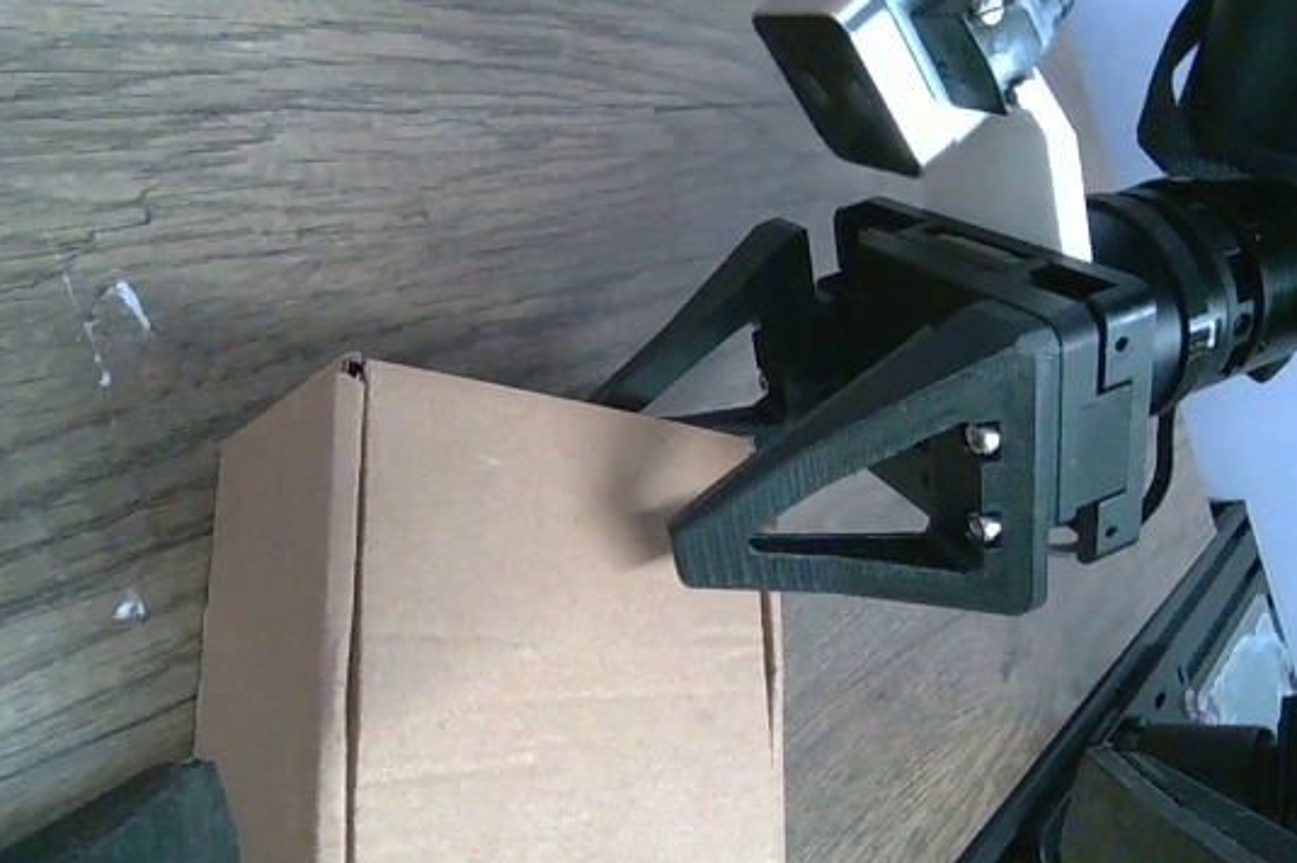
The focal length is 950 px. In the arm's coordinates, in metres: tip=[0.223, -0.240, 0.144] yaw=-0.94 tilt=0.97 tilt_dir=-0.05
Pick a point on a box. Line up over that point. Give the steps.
Box: pixel (493, 743)
Going straight down, the gripper lands at: (333, 782)
Gap right in the picture ≈ 0.029 m
Gap up in the picture ≈ 0.005 m
Picture right, in the arm's axes = (cos(yaw), sin(yaw)) = (cos(-0.94), sin(-0.94)) = (0.590, -0.808)
Picture up, in the arm's axes = (-sin(yaw), cos(yaw)) = (0.808, 0.590)
Move = gap right · picture right + gap up · picture up = 0.029 · (0.590, -0.808) + 0.005 · (0.808, 0.590) = (0.021, -0.020) m
Goal = tip + move = (0.223, -0.240) + (0.021, -0.020) = (0.244, -0.260) m
Distance to move = √(0.021² + (-0.020)²) = 0.029 m
Lined up already (within 0.02 m)? 0.029 ≥ 0.02, so no
